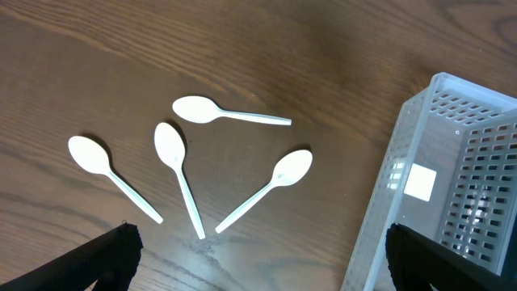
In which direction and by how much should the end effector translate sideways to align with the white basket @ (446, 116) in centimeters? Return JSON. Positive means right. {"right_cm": 26.5}
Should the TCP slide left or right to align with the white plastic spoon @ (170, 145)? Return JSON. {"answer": "left"}
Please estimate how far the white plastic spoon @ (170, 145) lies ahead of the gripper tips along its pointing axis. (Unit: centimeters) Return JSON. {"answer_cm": 25.9}
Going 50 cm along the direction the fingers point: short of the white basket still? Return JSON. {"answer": false}
